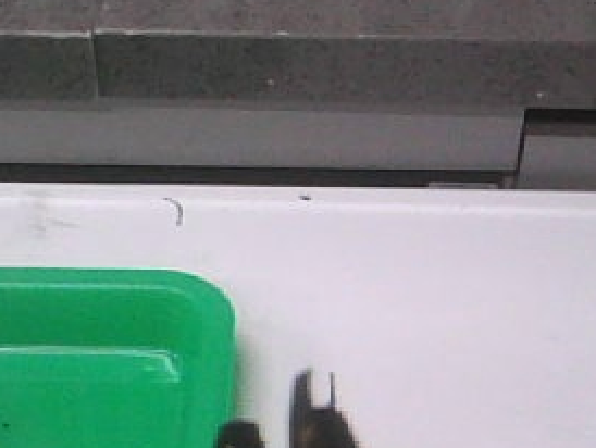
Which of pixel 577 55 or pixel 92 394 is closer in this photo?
pixel 92 394

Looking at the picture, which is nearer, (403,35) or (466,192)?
(403,35)

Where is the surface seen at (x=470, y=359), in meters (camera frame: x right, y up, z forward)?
(0.077, -0.060, 0.481)

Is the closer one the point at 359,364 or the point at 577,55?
the point at 359,364

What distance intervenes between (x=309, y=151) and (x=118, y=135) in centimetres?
10.5

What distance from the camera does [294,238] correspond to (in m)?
0.553

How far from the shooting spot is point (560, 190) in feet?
1.950

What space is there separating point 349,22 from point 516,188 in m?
0.137

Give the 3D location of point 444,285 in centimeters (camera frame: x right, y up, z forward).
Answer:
(7.1, -3.0, 52.3)

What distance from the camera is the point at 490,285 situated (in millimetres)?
524

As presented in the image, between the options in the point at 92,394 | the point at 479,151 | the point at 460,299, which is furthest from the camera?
the point at 479,151

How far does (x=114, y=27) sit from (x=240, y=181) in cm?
11.5

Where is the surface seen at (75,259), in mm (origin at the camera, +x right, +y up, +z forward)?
(-112, -18, 535)

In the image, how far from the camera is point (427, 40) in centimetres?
53.5

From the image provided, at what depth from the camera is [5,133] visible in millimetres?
581

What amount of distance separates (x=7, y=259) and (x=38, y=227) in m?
0.030

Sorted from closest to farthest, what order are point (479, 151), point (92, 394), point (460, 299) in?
point (92, 394) → point (460, 299) → point (479, 151)

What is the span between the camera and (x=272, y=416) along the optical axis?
1.478 ft

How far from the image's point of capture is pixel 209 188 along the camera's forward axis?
589mm

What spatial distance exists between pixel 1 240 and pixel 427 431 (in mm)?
243

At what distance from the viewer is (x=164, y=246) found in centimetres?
54.6

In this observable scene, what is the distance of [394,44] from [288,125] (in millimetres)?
76

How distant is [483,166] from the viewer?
59.3 centimetres
